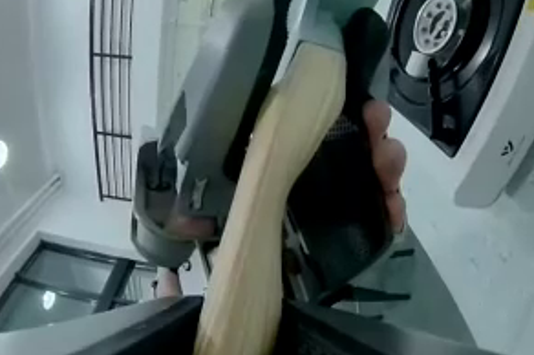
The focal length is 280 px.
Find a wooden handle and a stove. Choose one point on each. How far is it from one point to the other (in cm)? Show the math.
Wooden handle: at (240, 308), depth ≈ 7.6 cm
Stove: at (476, 37), depth ≈ 19.2 cm
Difference across the image ≈ 26.4 cm
Depth difference = 19.2 - 7.6 = 11.6 cm
Total distance = √(difference across the image² + depth difference²) = √(26.4² + 11.6²) = 28.8 cm
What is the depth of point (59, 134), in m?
4.837
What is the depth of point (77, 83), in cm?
437.1
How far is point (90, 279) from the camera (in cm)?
459.1
